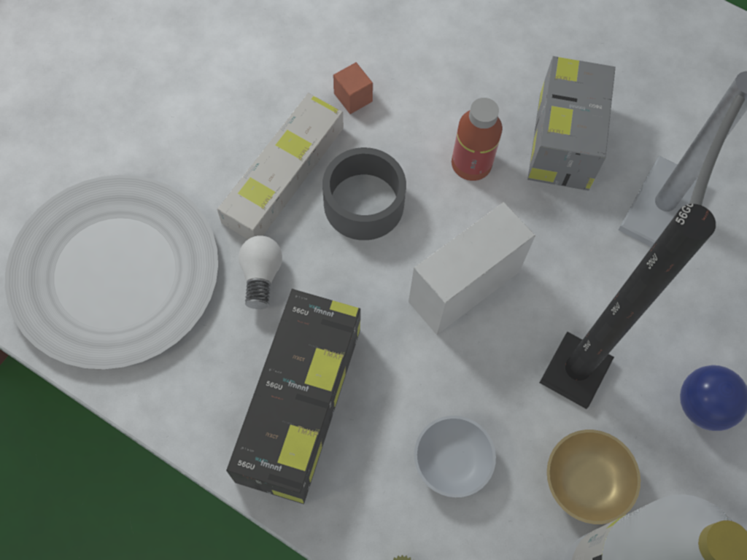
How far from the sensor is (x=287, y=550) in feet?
5.558

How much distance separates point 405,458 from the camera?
36.23 inches

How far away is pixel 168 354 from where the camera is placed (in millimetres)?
957

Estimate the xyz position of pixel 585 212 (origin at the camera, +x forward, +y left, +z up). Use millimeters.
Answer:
(1031, -242, 77)

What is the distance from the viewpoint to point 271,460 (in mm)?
847

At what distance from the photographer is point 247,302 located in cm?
94.7

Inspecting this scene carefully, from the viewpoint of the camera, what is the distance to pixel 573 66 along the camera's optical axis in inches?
39.91

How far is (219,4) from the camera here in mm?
1131

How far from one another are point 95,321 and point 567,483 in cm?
52.2

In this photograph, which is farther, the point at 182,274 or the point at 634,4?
the point at 634,4

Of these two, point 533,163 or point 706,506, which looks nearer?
point 706,506

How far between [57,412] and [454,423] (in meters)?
1.124

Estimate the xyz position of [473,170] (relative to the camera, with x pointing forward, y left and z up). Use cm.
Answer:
(102.1, -11.4, 12.4)

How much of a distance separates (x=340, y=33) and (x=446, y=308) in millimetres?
415

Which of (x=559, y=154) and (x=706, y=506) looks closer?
(x=706, y=506)

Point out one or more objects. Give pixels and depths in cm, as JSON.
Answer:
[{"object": "bowl", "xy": [593, 476], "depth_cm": 91.3}, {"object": "bottle", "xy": [477, 140], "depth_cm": 96.7}]

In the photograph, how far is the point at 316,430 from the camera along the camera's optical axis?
0.859 metres

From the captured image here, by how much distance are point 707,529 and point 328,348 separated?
16.00 inches
